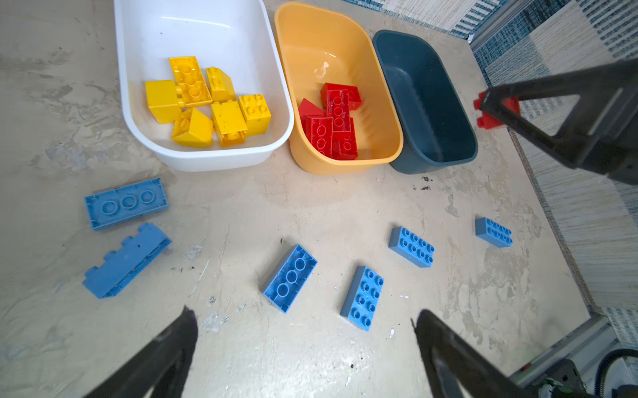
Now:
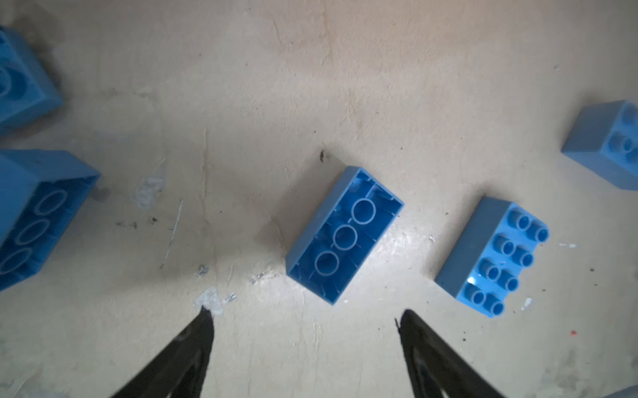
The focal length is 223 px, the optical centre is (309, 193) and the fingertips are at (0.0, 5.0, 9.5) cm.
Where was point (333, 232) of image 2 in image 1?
[286, 274]
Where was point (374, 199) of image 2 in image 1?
[305, 259]
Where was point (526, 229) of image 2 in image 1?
[373, 278]
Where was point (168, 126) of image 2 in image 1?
[211, 222]
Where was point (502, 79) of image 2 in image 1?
[357, 214]
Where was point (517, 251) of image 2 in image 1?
[371, 290]
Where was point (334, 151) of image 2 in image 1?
[287, 239]
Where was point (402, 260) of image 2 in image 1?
[322, 300]
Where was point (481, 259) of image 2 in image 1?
[357, 294]
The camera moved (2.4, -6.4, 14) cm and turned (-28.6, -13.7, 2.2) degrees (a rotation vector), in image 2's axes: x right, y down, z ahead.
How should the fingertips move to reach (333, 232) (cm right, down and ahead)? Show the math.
Match in image 1: (286, 274)
Lens distortion: small, but non-square pixels can throw off triangulation
Estimated depth ≈ 11.5 cm
Right of the camera = (x − centre x) × depth / focal length = (333 − 309) × 11.5 / 223 = 1.2 cm
Down from the camera = (y − centre y) × depth / focal length = (232 − 193) × 11.5 / 223 = 2.0 cm
Offset = (right, down, depth) − fingertips = (1.2, 2.0, 11.5) − (0.0, 5.0, 9.5) = (1.2, -3.0, 2.0) cm
Would closing now pinch that exact spot? no
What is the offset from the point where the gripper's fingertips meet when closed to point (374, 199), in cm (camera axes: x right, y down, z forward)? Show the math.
Match in image 1: (305, 259)
Lens distortion: small, but non-square pixels can throw off triangulation
Estimated depth ≈ 12.2 cm
Right of the camera = (x − centre x) × depth / focal length = (374 − 309) × 12.2 / 223 = 3.6 cm
Down from the camera = (y − centre y) × depth / focal length = (199 − 193) × 12.2 / 223 = 0.3 cm
Offset = (right, down, depth) − fingertips = (3.6, 0.3, 12.2) − (0.0, 5.0, 9.5) = (3.6, -4.7, 2.7) cm
Would closing now pinch that exact spot? no
